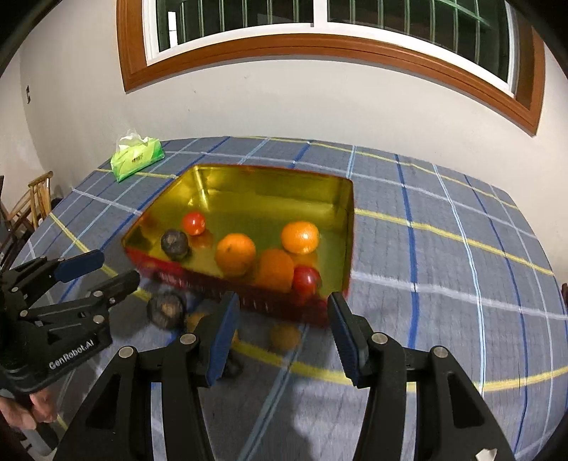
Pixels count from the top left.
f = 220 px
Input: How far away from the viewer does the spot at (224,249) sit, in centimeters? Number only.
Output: 20.9
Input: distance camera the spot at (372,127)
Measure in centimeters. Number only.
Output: 51.7
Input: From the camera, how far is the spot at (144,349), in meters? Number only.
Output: 0.159
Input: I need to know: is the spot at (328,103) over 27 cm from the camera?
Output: Yep.
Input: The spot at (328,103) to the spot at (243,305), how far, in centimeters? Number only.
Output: 56.5
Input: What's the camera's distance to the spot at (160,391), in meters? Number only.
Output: 0.132
